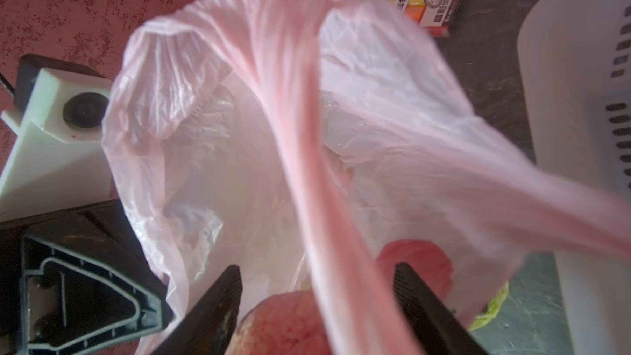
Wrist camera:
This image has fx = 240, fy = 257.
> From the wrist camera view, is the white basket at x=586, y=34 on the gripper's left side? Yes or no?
no
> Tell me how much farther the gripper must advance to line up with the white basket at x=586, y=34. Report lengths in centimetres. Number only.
8.6
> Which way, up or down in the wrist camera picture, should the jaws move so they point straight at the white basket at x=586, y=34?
up
